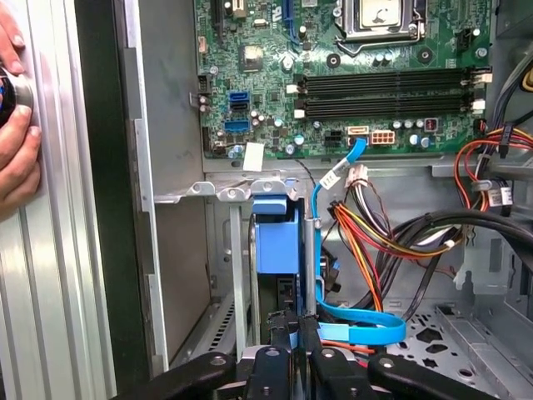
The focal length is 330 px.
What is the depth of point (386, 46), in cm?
27.7
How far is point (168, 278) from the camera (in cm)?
23.5
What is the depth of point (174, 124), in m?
0.255
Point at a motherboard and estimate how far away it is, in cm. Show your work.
Location: (302, 78)
Endpoints: (198, 79), (490, 79)
Span in the image = 490 − 198 = 292 px
Actual span ≈ 24.1 cm
Distance from the camera = focal length × actual span ÷ span in the image = 330 × 24.1 ÷ 292 = 27.2 cm
